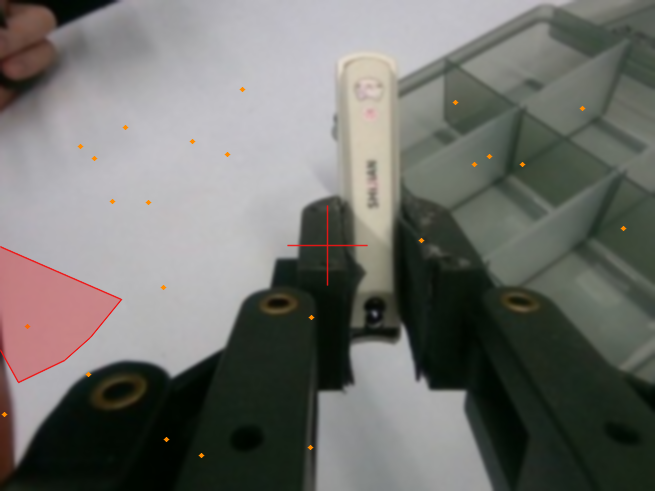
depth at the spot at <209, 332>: 19.6 centimetres
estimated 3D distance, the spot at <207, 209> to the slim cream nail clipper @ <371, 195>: 15.5 centimetres
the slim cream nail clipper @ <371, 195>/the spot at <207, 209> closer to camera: the slim cream nail clipper @ <371, 195>
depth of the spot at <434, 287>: 7.9 centimetres
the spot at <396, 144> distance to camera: 10.1 centimetres
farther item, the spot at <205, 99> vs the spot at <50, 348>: the spot at <205, 99>
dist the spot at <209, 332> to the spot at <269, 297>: 13.0 centimetres
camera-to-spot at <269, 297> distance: 7.6 centimetres
